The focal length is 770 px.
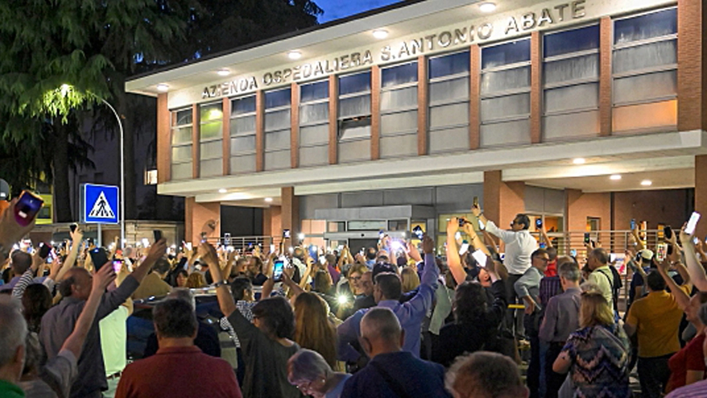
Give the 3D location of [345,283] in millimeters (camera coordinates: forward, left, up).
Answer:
(10312, 106, -1131)

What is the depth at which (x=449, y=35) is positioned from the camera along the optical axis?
75.4 feet

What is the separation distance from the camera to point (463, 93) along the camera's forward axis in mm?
23281

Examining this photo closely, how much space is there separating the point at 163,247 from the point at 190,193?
28605 millimetres

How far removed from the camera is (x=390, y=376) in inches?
162

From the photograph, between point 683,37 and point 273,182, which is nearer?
point 683,37

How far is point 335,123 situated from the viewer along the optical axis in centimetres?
2678

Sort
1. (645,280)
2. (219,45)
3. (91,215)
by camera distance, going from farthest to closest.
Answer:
(219,45)
(91,215)
(645,280)

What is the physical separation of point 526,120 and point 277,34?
25451mm

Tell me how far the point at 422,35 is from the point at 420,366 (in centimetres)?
2046

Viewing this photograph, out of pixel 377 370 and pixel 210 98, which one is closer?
pixel 377 370

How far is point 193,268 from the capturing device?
47.3 feet

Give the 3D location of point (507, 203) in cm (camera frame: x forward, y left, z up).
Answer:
(2300, -462, -12)

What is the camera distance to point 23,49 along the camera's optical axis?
35875mm

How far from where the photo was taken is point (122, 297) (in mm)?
5285

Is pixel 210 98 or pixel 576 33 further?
pixel 210 98

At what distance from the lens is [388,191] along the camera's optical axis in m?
26.6

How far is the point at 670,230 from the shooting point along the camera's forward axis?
7.84 metres

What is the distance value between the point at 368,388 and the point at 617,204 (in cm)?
2688

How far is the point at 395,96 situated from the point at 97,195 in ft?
40.4

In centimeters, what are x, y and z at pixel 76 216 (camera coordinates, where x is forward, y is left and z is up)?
(5212, 1879, -119)

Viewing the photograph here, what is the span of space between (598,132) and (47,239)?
29.9 meters

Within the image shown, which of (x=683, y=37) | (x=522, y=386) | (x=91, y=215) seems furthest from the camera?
(x=683, y=37)
